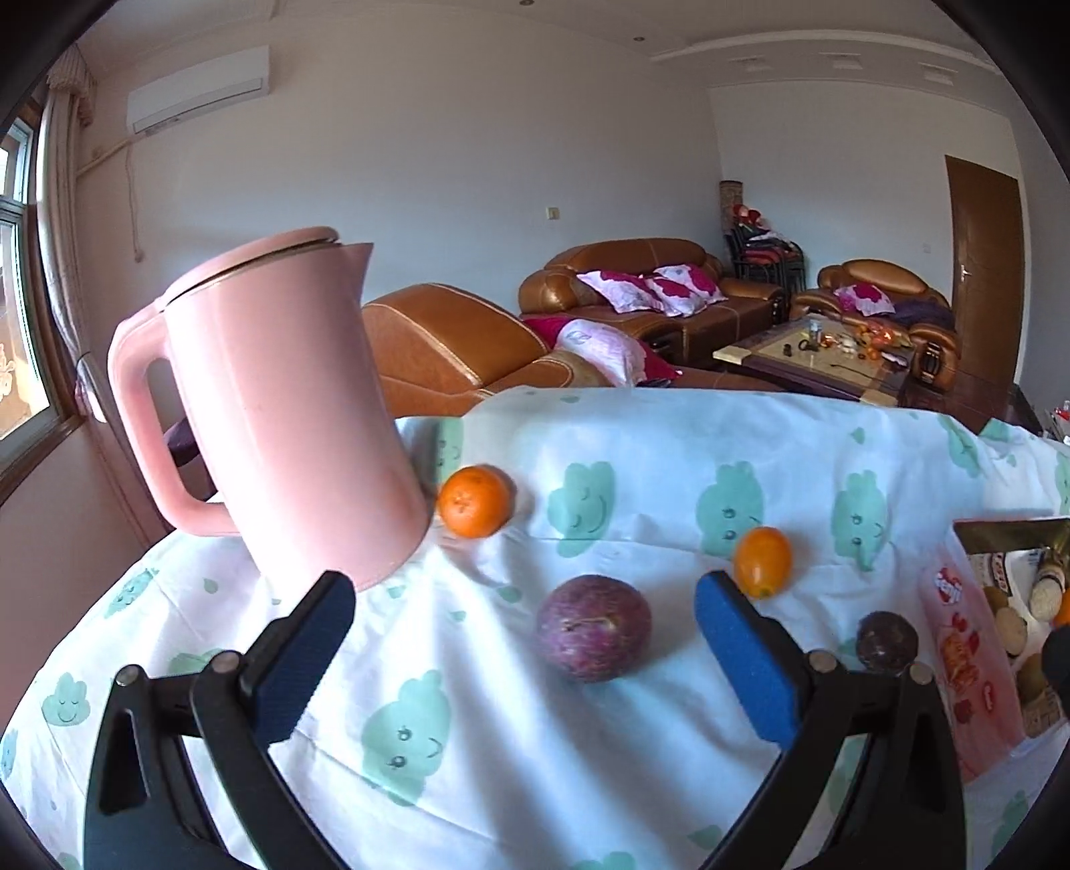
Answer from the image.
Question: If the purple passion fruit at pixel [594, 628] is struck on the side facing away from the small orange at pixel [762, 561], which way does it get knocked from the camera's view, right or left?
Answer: right

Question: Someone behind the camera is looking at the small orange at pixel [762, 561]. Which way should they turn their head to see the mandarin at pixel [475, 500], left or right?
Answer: left

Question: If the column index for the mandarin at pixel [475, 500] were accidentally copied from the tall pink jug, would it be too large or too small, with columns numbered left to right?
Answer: too small

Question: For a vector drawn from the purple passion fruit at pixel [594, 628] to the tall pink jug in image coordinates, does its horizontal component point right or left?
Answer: left

